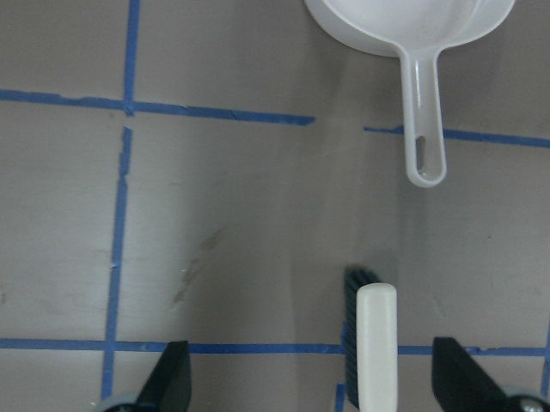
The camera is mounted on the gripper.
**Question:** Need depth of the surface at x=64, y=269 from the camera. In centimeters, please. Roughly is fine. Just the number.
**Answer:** 39

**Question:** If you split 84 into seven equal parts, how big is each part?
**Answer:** Each part is 12.

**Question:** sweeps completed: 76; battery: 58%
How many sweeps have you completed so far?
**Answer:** 76 sweeps

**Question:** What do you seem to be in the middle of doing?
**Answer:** I seem to be lining up my open gripper with a brush, perhaps to pick it up.

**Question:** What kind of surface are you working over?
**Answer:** It's a flat grey surface with lines of blue tape on it and a few smudges.

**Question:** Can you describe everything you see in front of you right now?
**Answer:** I'm looking down at a grey surface marked with lines of blue tape. At the top is part of a white, rounded item with a slotted handle, and near the bottom is a brush with a white handle and dark bristles. The dark tips of my gripper show at the bottom edge, on either side of the brush.

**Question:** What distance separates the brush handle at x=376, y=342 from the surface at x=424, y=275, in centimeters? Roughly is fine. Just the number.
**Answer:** 10

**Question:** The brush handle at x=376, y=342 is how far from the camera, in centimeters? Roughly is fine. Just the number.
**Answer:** 37

